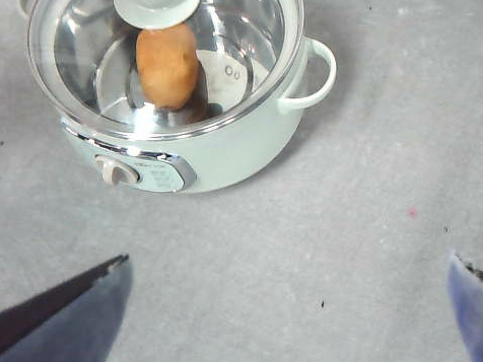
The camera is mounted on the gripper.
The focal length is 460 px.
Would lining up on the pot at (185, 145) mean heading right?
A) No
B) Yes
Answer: A
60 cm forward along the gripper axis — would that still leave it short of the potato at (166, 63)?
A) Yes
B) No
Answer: B
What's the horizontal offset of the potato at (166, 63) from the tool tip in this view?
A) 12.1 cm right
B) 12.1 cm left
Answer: B
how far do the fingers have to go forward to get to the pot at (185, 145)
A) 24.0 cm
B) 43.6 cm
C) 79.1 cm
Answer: A
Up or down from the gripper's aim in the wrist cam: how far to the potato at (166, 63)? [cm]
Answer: 1.9 cm up
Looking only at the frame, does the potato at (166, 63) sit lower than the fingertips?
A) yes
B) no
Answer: B
